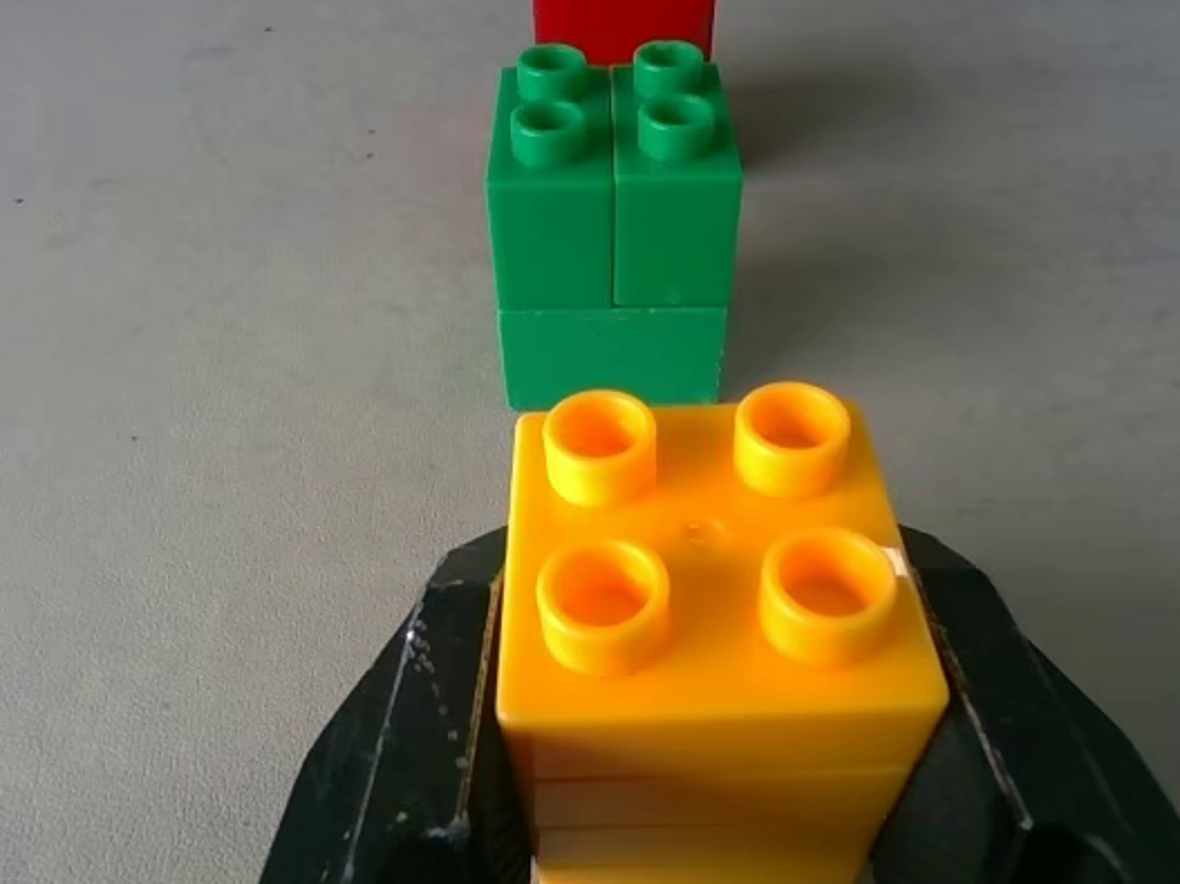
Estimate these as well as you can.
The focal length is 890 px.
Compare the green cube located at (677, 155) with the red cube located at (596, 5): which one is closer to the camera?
the green cube
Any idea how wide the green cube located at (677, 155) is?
around 1.5 cm
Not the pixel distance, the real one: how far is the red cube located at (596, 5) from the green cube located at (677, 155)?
around 6.3 cm
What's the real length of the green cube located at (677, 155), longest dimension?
around 3.6 cm
